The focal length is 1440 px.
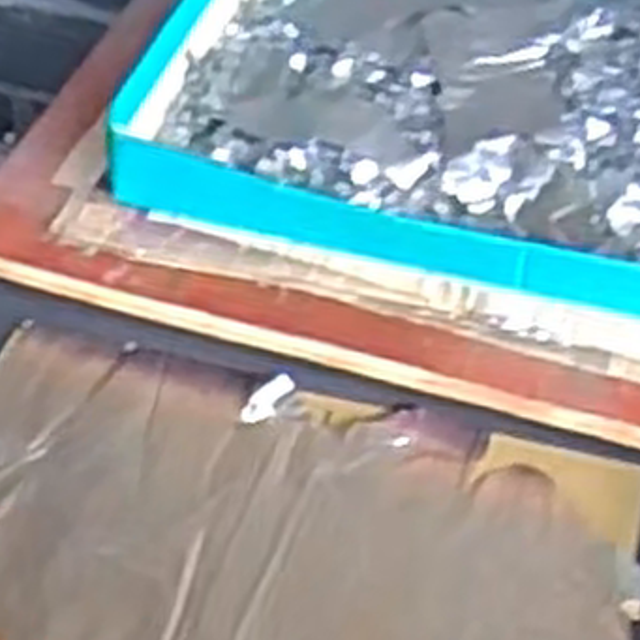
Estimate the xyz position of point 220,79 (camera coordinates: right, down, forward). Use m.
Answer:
(-0.041, -0.100, 0.613)

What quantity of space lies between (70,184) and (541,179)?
0.619 feet

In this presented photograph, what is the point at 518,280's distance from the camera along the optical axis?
53.9cm

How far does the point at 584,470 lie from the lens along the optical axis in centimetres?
52.9

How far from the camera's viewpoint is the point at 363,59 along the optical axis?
0.616 metres

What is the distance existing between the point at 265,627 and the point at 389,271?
148 millimetres

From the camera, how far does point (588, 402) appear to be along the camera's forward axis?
0.503 m

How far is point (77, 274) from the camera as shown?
555 millimetres

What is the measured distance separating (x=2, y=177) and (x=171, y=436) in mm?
138

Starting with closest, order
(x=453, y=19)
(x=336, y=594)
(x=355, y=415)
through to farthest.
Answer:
1. (x=336, y=594)
2. (x=355, y=415)
3. (x=453, y=19)

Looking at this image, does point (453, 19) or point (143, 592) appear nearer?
point (143, 592)

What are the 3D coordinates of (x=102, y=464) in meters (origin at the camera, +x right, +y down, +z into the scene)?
(-0.078, 0.052, 0.524)

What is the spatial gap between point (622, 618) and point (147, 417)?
0.189 meters

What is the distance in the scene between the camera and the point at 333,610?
0.483m

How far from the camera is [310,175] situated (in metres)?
0.567

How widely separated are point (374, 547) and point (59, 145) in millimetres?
225

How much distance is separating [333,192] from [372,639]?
178mm

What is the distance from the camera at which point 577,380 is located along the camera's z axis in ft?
1.694

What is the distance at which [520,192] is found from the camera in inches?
21.76

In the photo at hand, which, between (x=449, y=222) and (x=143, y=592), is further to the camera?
(x=449, y=222)

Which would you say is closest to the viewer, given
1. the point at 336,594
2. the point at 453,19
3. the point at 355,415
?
the point at 336,594

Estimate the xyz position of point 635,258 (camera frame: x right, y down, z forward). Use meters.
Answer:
(0.120, -0.024, 0.545)
